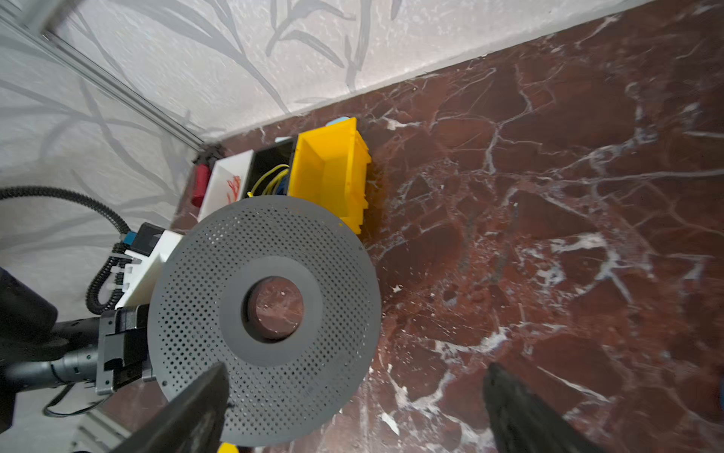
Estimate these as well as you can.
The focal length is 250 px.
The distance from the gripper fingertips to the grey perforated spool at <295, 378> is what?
152 mm.
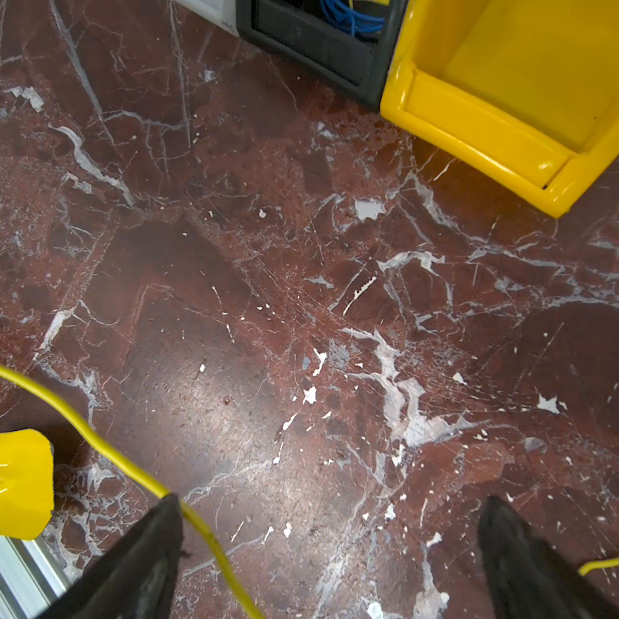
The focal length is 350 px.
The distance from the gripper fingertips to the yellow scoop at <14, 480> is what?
311 mm.
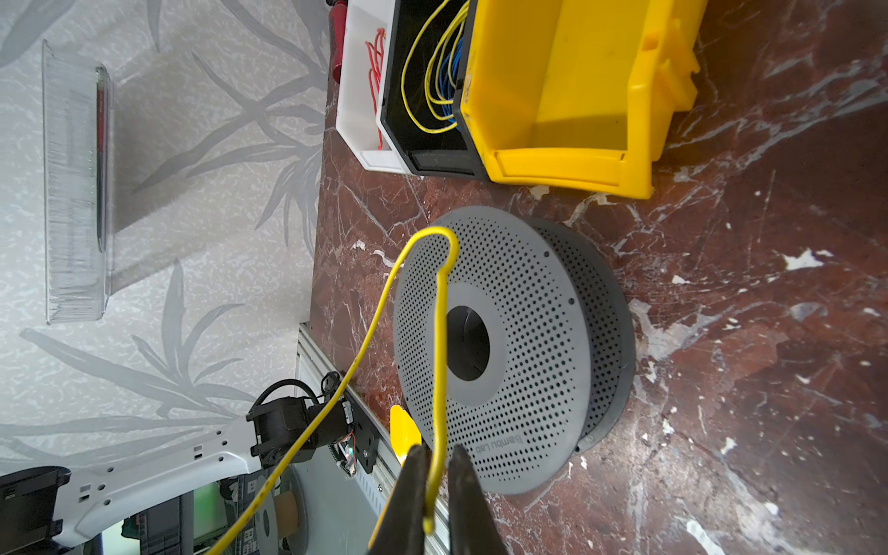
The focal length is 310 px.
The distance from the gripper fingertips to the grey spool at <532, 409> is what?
124 mm.
